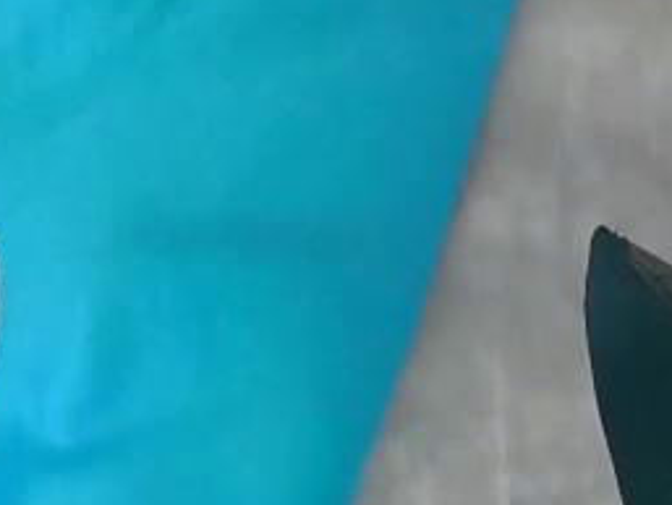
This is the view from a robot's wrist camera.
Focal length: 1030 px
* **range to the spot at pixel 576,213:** 11.4 inches.
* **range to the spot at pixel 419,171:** 10.8 inches.
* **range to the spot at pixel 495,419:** 11.8 inches.
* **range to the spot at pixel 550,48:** 11.0 inches.
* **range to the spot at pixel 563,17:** 10.9 inches.
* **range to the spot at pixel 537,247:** 11.4 inches.
